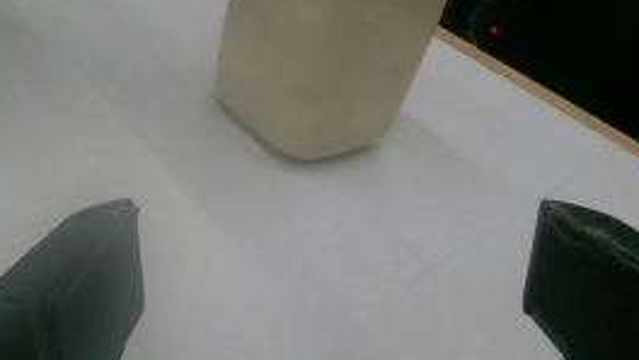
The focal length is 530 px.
Does pixel column 427, row 274 lie farther from the camera than pixel column 187, row 303? Yes or no?

Yes

For this image, determine the depth of the cup located at column 330, row 35.

Approximately 22.0cm.

How far back from the lens is pixel column 231, row 25?

Close to 25.5cm.

Estimate the camera's range to pixel column 337, row 300.

I'd estimate 19.8cm.

From where this photo was taken, how far away is pixel column 364, row 131?

27.3cm.

